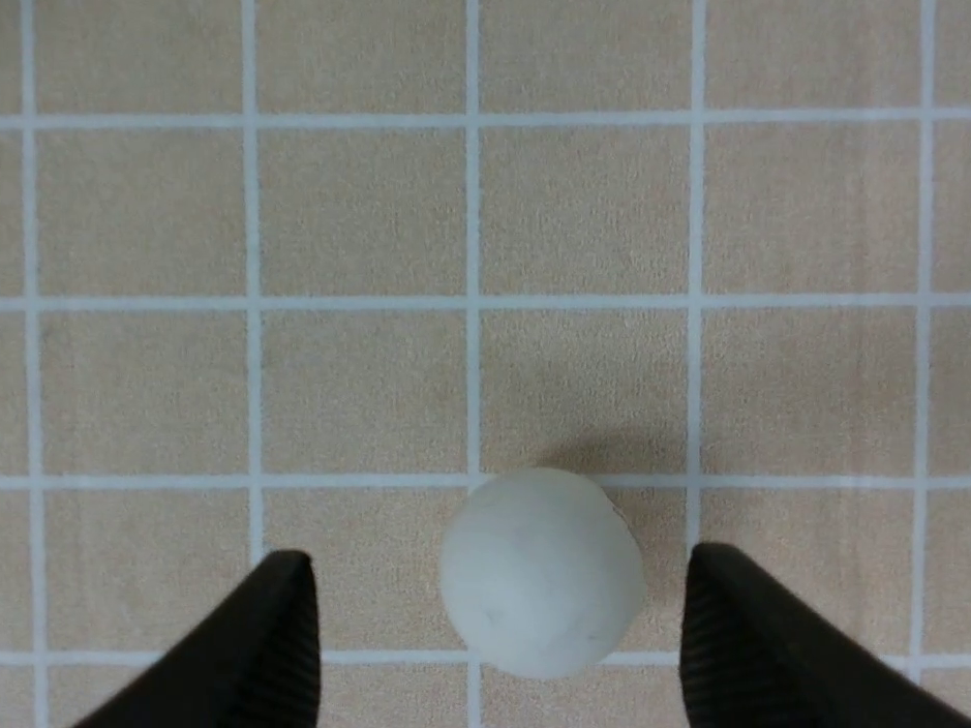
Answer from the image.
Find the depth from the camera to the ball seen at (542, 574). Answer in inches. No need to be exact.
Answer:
7 inches
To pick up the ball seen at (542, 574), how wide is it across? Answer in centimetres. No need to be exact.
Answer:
4 centimetres
